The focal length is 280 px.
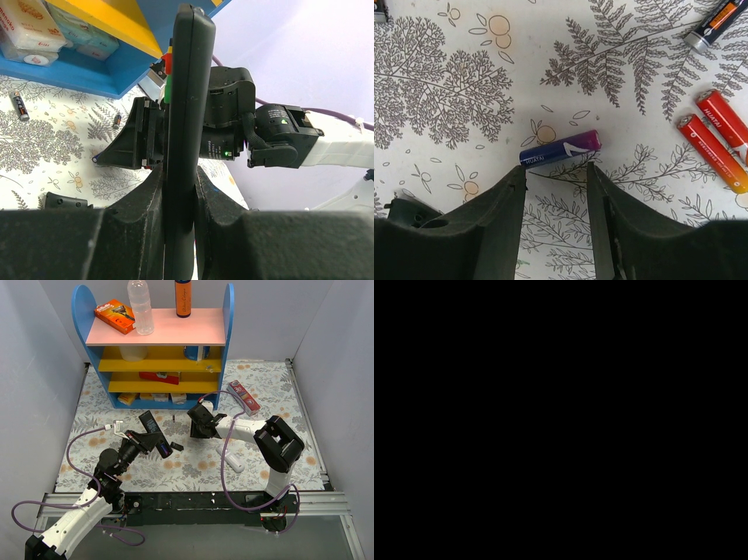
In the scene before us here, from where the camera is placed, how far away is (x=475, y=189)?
0.173 m

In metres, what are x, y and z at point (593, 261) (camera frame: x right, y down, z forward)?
(0.020, 0.073, 0.171)

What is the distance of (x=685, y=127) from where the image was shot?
0.414 feet

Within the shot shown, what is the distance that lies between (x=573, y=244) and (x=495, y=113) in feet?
0.295

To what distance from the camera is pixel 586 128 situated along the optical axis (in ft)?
0.478

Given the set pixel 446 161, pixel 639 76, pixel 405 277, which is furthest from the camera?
pixel 446 161

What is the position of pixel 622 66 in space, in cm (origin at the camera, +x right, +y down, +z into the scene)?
(2.9, -3.5, 13.2)

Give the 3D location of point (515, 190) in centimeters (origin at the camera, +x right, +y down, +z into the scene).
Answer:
(-1.8, 2.0, 11.3)

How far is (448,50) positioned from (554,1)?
0.204 feet

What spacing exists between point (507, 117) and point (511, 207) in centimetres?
6.4

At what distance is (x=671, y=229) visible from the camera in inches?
2.67

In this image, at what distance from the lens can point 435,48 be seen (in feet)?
0.490

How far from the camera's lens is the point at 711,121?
12.5cm

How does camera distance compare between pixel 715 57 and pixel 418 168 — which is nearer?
pixel 715 57

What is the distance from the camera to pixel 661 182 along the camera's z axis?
146mm

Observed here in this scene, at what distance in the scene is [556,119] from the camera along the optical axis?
0.148 meters

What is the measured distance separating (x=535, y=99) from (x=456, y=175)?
71 mm

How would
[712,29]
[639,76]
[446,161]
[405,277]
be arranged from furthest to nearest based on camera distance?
[446,161] → [639,76] → [712,29] → [405,277]

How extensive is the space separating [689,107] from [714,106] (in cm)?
1.3

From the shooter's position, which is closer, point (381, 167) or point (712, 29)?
point (712, 29)

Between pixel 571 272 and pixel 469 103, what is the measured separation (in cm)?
12.0

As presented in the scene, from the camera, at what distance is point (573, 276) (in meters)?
0.177
